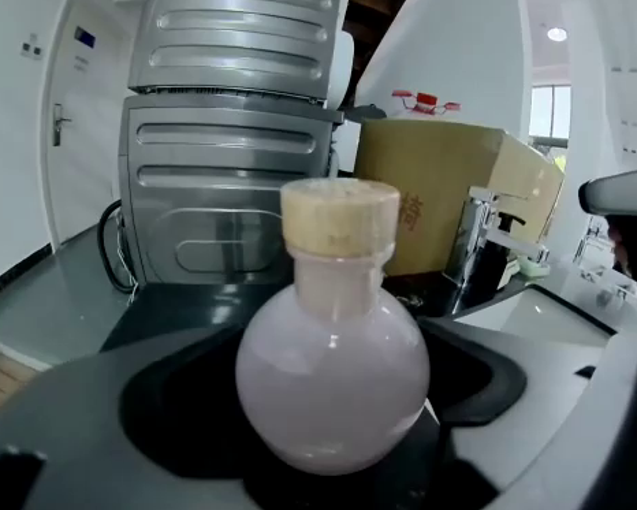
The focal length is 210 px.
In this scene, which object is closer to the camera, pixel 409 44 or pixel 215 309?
pixel 215 309

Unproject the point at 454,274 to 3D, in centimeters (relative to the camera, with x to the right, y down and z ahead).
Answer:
(23.8, 4.0, 32.5)

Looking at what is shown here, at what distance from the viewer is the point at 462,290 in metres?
0.303

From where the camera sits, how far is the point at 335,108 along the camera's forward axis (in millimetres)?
487

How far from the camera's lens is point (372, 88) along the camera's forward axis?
152.2 centimetres

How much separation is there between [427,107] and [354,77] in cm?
163.3

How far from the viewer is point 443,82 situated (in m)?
0.810

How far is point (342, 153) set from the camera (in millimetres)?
1056

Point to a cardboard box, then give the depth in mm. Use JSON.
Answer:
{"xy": [454, 190], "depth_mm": 358}

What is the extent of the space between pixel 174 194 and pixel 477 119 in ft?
4.070

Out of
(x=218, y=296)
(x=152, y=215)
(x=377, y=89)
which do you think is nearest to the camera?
(x=218, y=296)

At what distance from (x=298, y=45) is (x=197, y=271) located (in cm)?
60.1

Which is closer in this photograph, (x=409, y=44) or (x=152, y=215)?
(x=152, y=215)

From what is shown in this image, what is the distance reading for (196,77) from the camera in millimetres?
302

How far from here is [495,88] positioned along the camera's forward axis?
0.552 metres

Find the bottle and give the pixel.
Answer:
[331, 376]

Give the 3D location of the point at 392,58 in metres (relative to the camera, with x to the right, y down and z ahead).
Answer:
(0.602, -1.593, 1.160)

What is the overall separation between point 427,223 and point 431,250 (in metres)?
0.064

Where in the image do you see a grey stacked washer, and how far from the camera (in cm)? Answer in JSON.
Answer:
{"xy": [237, 103], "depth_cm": 35.3}

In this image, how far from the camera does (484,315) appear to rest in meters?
0.282
